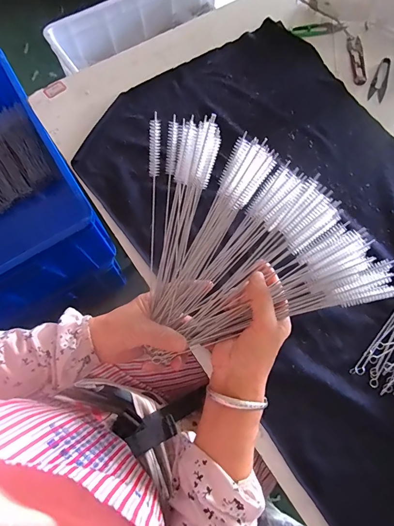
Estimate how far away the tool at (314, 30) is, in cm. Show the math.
Edge pixels: (291, 34), (342, 26)
Physical size across the line of sight: about 9.9 cm
Size in pixels = sqrt((342 - 291)^2 + (34 - 26)^2) = 52 px
Focal length: about 330 px
Depth = focal length * physical size / size in pixels = 330 * 9.9 / 52 = 62.8 cm
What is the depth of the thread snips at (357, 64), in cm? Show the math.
Edge pixels: (352, 36), (362, 85)
Physical size across the line of sight: about 9.3 cm
Size in pixels = sqrt((362 - 352)^2 + (85 - 36)^2) = 50 px
Depth = focal length * physical size / size in pixels = 330 * 9.3 / 50 = 61.4 cm
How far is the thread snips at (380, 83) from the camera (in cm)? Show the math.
Edge pixels: (390, 59), (377, 101)
Physical size across the line of sight: about 7.9 cm
Size in pixels = sqrt((390 - 377)^2 + (101 - 59)^2) = 44 px
Depth = focal length * physical size / size in pixels = 330 * 7.9 / 44 = 59.2 cm
